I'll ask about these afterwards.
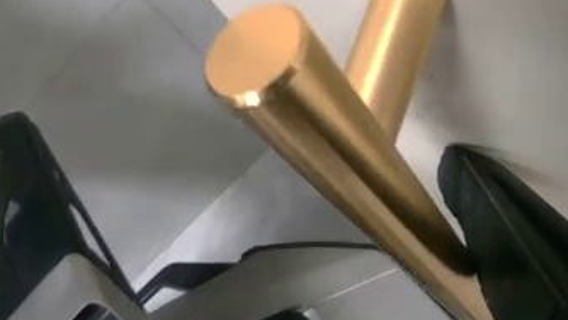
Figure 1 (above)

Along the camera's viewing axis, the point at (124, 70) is 27 inches out.
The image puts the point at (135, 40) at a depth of 26 inches.
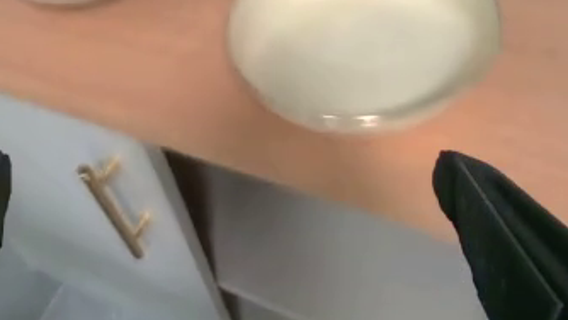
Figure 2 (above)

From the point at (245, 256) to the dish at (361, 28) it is 15 inches.
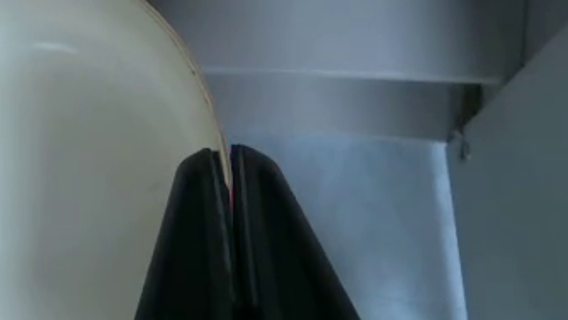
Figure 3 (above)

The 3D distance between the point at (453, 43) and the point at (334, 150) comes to 17 inches.
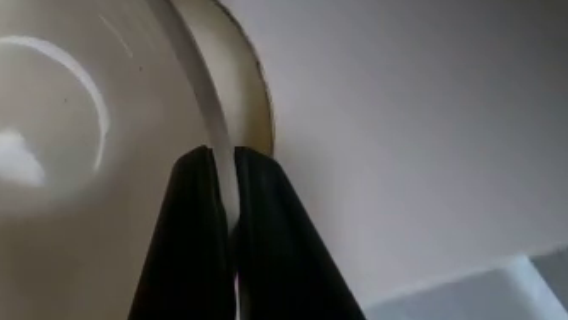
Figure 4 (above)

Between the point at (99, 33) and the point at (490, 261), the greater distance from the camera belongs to the point at (490, 261).
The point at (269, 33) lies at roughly 8 inches from the camera.
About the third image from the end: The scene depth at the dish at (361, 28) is 13 inches.
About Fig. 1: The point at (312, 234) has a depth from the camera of 33 inches.
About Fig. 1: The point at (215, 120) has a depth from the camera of 33 inches.
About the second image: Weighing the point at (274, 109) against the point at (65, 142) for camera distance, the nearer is the point at (274, 109).
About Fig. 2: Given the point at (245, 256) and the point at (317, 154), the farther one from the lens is the point at (245, 256).
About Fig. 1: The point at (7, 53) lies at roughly 24 inches from the camera.
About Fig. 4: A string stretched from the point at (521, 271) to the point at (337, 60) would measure 17 inches.
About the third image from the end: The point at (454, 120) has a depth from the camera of 12 inches.
